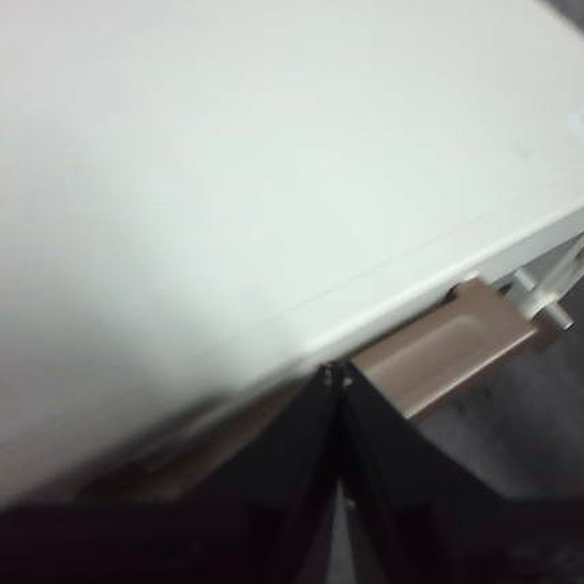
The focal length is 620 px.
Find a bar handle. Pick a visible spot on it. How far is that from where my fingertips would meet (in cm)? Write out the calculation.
Where the fingertips would meet: pixel (342, 406), depth ~ 12.3 cm
Bar handle: pixel (459, 339), depth ~ 18.6 cm
Ahead = object depth - fingertip depth = 18.6 - 12.3 = 6.3 cm
Right of the fingertips ~ 3.5 cm
Down from the fingertips ~ -0.5 cm
Total distance = sqrt(ahead**2 + right**2 + down**2) = sqrt(6.3**2 + 3.5**2 + (-0.5)**2) = 7.2 cm
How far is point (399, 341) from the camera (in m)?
0.181
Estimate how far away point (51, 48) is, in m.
0.207
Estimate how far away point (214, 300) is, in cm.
16.3
